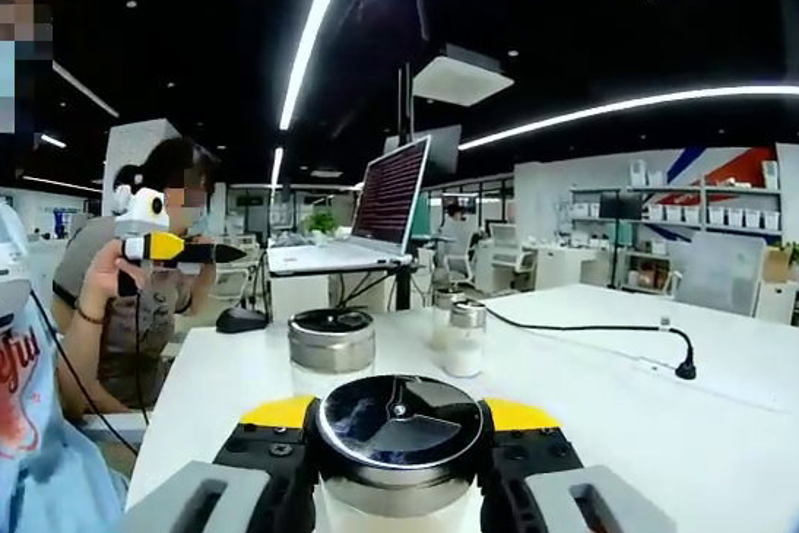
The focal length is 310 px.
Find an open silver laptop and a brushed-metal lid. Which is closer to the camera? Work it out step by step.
Open silver laptop: pixel (360, 227), depth ≈ 82.9 cm
Brushed-metal lid: pixel (332, 340), depth ≈ 16.5 cm
Compare the depths: 16.5 < 82.9
Closer: brushed-metal lid
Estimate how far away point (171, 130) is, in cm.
323.1
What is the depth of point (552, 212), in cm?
476.1
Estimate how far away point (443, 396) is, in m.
0.100
